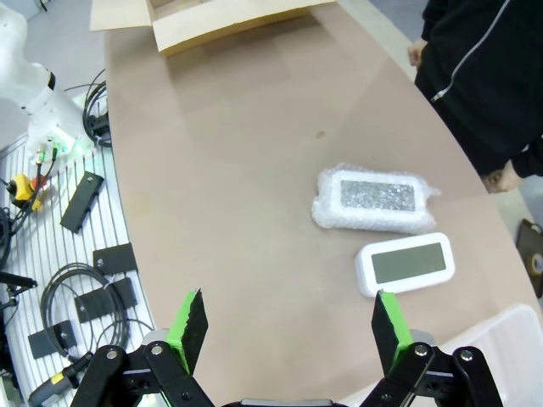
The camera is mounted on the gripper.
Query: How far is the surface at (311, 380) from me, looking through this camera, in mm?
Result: Looks like 381 mm.
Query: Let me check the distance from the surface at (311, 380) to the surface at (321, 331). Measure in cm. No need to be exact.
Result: That's roughly 7 cm.
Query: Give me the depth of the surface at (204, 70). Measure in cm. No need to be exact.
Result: About 57 cm.
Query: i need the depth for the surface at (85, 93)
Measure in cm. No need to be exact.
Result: The surface at (85, 93) sits about 76 cm away.
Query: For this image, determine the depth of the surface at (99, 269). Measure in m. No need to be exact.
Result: 0.58 m, roughly.
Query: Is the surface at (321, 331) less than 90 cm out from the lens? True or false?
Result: True.
